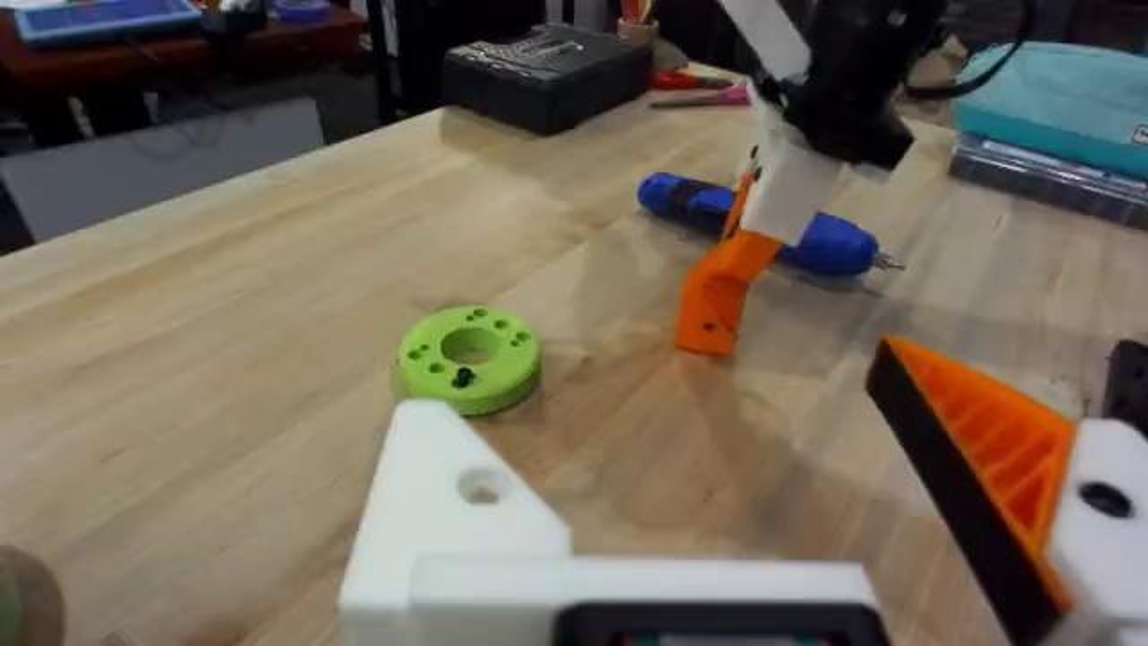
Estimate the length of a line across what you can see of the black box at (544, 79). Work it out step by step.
Actual span ~ 26.4 cm
Opposite edges: (443, 79), (648, 79)
Span in pixels = 648 - 443 = 205 px
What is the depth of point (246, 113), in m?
1.464
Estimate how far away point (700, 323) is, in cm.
43.4
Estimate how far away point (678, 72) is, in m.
0.903
